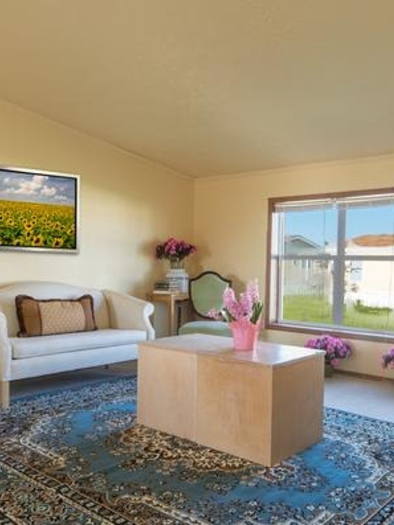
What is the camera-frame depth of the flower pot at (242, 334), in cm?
317.2
